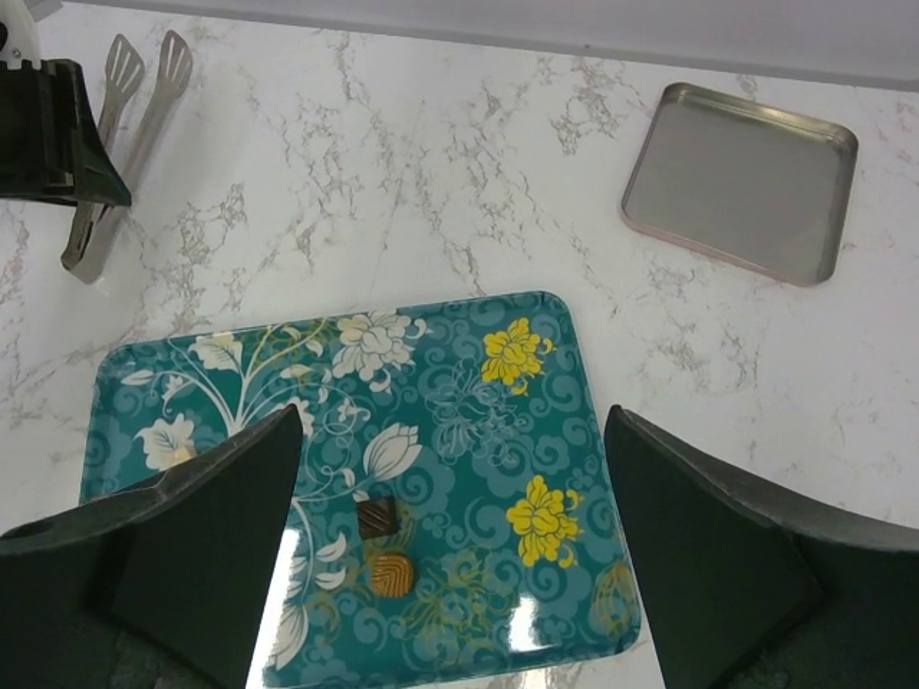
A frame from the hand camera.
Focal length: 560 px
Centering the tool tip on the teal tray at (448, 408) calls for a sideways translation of 0.3 cm to the left.
